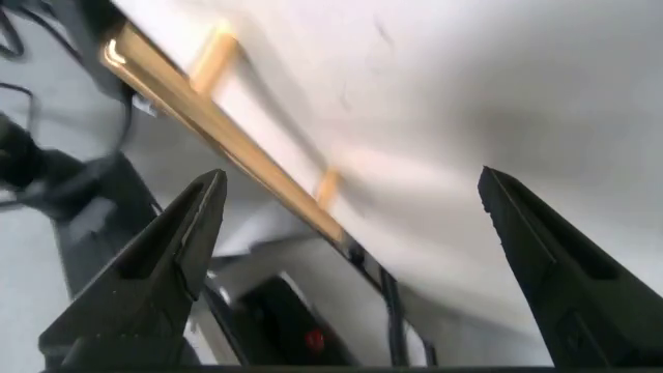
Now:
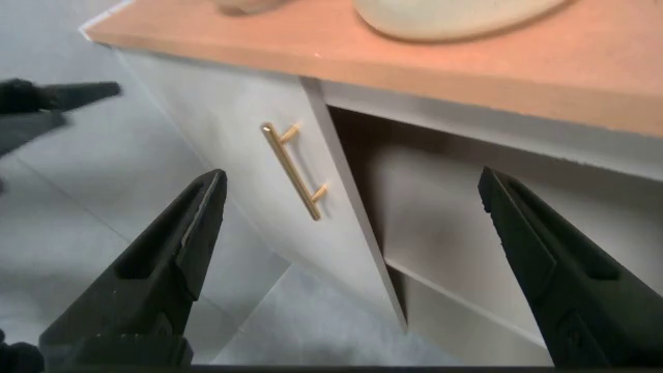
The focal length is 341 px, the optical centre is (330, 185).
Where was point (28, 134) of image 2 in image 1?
out of view
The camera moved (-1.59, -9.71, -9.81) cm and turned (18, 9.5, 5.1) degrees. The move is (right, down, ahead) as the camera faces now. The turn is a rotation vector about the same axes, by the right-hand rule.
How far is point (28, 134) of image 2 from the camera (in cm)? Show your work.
Match in image 1: out of view, so can't triangulate
Depth by eye ≈ 29.0 cm
